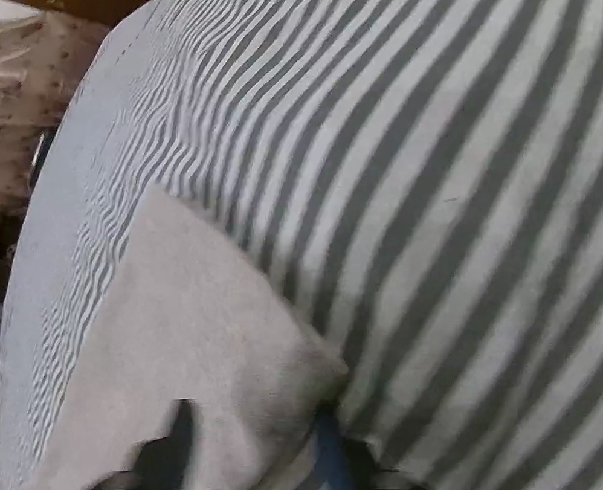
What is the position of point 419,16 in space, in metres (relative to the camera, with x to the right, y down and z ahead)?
(0.053, -0.099, 0.131)

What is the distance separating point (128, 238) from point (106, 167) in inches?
6.67

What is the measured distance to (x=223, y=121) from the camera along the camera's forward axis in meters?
0.203

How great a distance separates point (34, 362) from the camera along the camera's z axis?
427mm

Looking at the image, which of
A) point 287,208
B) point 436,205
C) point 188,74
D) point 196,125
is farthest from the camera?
point 188,74

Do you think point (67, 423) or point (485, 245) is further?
point (67, 423)

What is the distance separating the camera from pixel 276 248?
0.148 metres

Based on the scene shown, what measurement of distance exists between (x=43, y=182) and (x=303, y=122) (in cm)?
111.1

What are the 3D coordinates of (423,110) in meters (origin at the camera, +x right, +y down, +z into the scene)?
(0.043, -0.048, 0.119)

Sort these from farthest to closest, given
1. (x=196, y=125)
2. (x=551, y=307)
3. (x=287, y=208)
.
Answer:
(x=196, y=125), (x=287, y=208), (x=551, y=307)

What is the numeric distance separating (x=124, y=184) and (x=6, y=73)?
11.037 ft

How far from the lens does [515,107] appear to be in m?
0.098

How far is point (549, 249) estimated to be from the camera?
0.084m

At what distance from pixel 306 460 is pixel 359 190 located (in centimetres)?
9.8

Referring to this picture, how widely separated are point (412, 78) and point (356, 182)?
4.7cm

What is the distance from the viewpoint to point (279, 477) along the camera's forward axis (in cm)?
12.3

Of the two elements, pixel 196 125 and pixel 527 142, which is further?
pixel 196 125

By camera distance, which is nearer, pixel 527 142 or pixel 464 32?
pixel 527 142

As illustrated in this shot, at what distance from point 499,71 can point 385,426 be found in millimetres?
122

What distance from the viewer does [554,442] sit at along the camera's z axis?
0.067 meters

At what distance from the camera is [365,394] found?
0.354 feet

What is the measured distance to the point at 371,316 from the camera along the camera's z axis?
0.114 meters

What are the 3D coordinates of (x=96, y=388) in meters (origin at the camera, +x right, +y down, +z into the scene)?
(-0.146, 0.099, 0.222)
